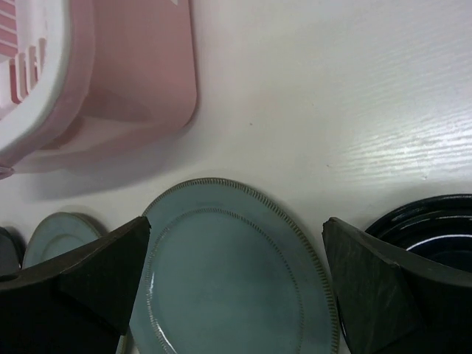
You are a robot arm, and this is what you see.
Input: whats the distance to the large grey-teal plate at (234, 283) from the gripper fingers
[cm]
Output: Roughly 12.1cm.
